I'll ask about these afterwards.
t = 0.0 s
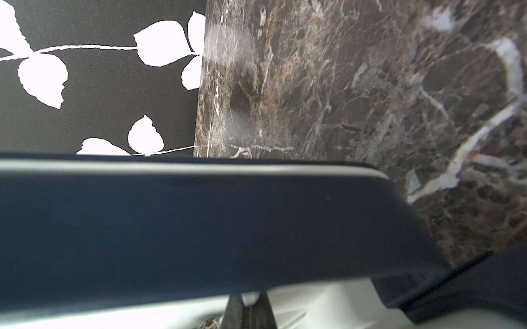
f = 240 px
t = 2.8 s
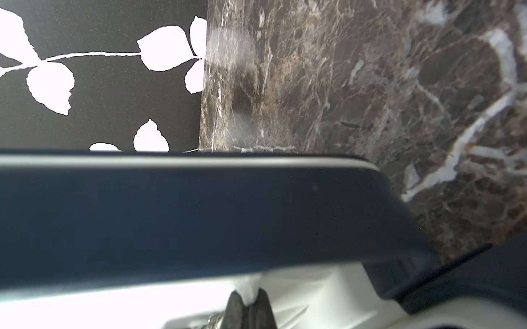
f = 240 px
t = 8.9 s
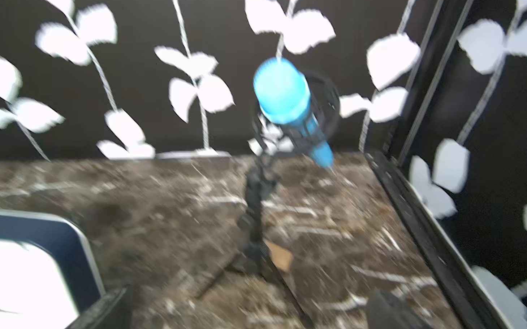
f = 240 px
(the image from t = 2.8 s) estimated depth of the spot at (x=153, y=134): 525 mm
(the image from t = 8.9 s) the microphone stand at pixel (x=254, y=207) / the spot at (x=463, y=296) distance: 359 mm
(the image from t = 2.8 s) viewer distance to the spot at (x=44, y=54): 339 mm
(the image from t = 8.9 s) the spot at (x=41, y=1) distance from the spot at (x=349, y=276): 688 mm
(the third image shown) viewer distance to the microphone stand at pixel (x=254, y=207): 265 mm
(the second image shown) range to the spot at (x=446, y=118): 121 mm
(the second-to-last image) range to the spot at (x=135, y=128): 495 mm
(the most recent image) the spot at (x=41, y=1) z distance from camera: 404 mm
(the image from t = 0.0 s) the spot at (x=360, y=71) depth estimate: 157 mm
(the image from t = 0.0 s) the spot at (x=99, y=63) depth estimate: 383 mm
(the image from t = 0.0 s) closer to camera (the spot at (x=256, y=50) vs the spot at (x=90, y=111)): the spot at (x=256, y=50)
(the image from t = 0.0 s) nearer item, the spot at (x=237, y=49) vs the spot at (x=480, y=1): the spot at (x=480, y=1)
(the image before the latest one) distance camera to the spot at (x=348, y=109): 169 mm
